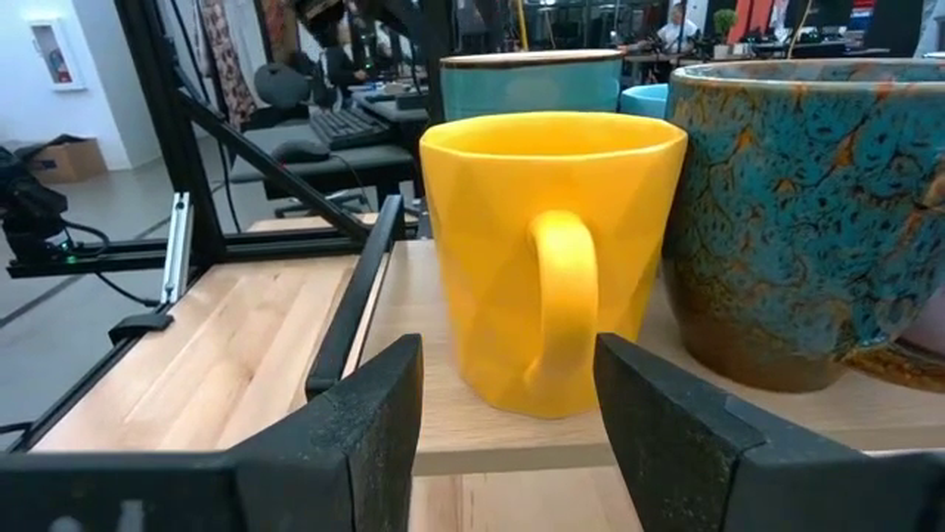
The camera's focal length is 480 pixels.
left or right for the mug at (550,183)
right

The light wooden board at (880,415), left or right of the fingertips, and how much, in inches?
right: 5.4

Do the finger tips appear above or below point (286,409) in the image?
above

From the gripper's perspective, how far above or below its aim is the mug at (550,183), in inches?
up: 1.2

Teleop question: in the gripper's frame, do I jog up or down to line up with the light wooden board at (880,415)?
down

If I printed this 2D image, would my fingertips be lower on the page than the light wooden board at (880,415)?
no

